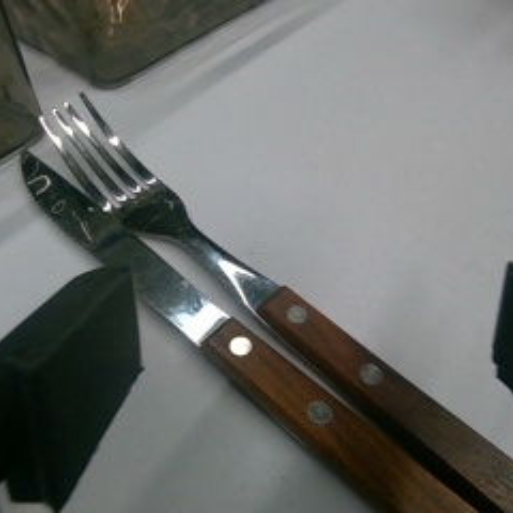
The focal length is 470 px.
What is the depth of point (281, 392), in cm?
12.2
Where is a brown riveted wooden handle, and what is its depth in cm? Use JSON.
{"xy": [484, 475], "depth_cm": 11.3}
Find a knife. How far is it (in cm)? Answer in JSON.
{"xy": [362, 454], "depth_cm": 11.3}
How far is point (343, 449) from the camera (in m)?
0.11
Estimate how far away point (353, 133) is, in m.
0.20
